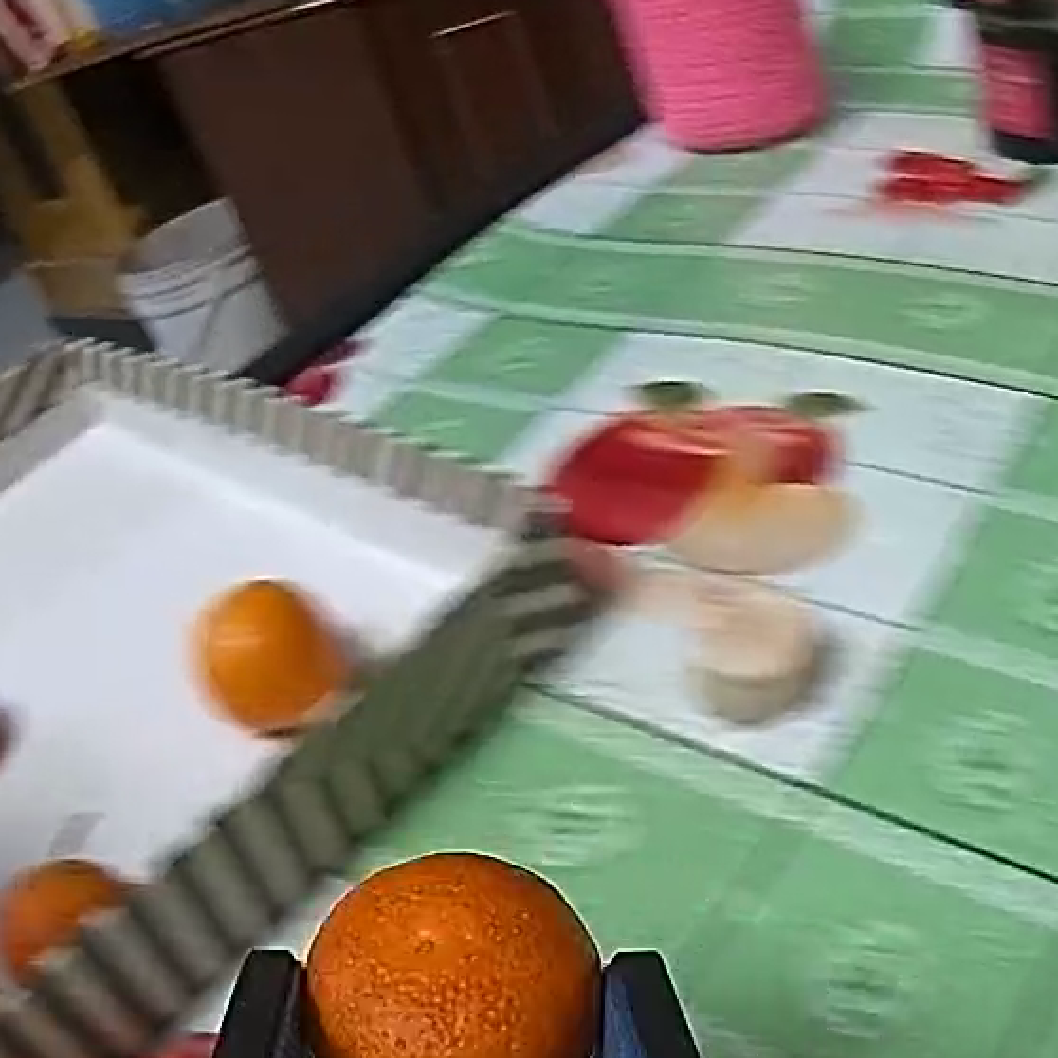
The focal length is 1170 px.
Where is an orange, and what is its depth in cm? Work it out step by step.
Position in the image: (446, 975)
Edge pixels: (306, 999), (598, 999)
Span in the image = 598 - 306 = 292 px
Actual span ≈ 2.9 cm
Distance = focal length × actual span / span in the image = 1170 × 2.9 / 292 = 11.6 cm
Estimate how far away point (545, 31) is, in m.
1.303
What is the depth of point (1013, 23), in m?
0.334
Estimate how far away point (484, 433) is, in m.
0.343
